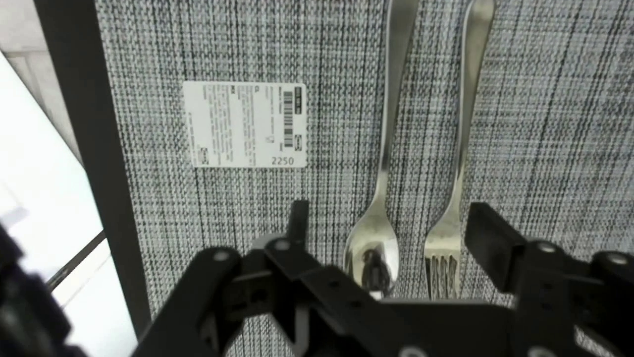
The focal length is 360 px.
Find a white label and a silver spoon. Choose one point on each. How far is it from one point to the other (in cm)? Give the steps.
White label: at (244, 124), depth ≈ 18.8 cm
Silver spoon: at (387, 139), depth ≈ 19.4 cm
Gap in the image plane ≈ 7.5 cm
Depth gap = 19.4 - 18.8 = 0.6 cm
Straight-line distance = √(gap in the image plane² + depth gap²) = √(7.5² + 0.6²) = 7.5 cm
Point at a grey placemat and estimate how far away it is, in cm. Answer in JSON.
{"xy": [545, 99], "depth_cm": 19.1}
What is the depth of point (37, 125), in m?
0.893
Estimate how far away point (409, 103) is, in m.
0.188
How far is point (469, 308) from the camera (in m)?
0.094
